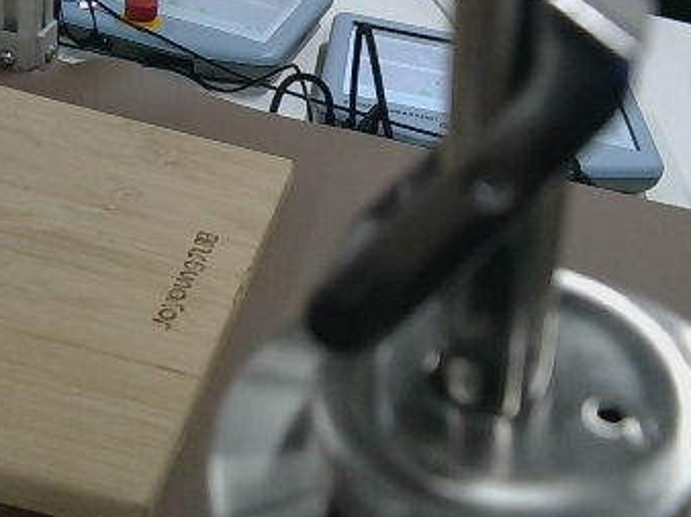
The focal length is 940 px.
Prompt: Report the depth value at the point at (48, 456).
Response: About 0.325 meters.

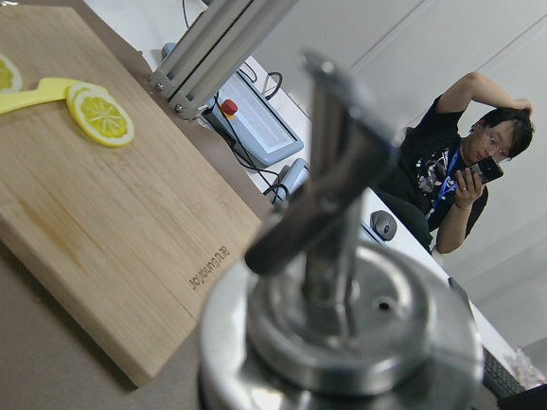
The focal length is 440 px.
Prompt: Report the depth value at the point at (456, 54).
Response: About 2.127 meters.

